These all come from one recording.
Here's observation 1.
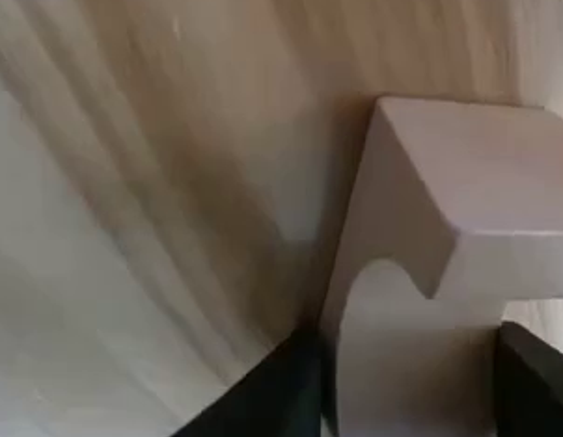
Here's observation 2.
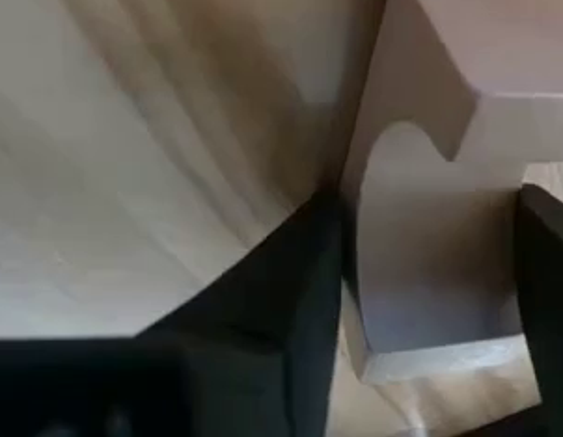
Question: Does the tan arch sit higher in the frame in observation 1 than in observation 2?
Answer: no

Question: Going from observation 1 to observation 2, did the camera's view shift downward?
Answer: yes

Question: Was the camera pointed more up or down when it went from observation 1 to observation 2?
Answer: down

